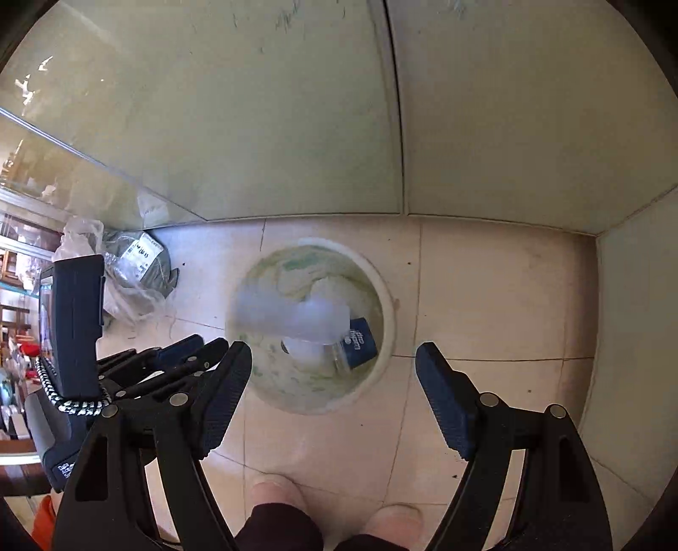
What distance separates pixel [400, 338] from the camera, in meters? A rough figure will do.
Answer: about 0.35 meters
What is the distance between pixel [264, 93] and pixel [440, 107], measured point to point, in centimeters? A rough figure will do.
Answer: about 11 centimeters
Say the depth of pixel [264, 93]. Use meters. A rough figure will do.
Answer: about 0.12 meters
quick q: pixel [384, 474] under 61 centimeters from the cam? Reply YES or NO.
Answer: YES
